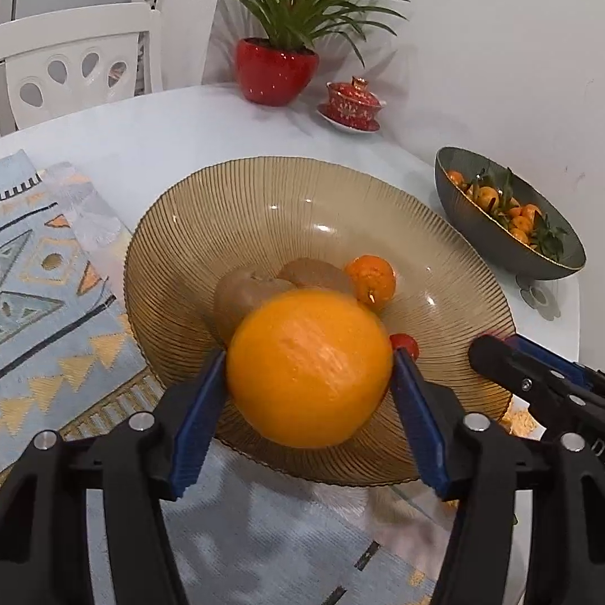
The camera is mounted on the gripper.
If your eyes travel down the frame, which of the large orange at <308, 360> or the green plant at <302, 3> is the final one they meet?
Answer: the large orange
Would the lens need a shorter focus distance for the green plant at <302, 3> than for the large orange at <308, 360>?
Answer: no
